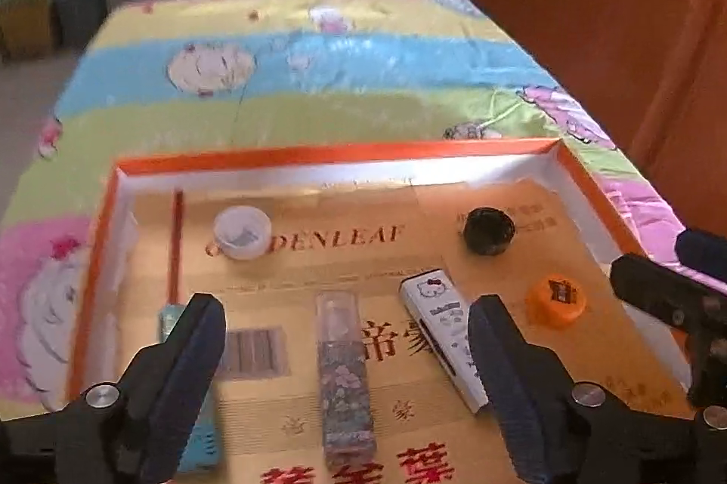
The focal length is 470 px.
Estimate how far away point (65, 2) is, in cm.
137.5
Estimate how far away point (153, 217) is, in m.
0.26
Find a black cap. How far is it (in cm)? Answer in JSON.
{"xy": [489, 230], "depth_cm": 26.5}
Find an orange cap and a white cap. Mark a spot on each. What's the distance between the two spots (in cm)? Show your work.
Orange cap: pixel (556, 302), depth ≈ 22.6 cm
White cap: pixel (243, 232), depth ≈ 24.7 cm
Offset across the image ≈ 17.2 cm
Depth offset = 24.7 - 22.6 = 2.1 cm
Total distance = √(offset across the image² + depth offset²) = √(17.2² + 2.1²) = 17.3 cm
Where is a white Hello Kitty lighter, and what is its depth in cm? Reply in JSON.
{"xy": [446, 334], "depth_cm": 20.5}
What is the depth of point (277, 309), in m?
0.22
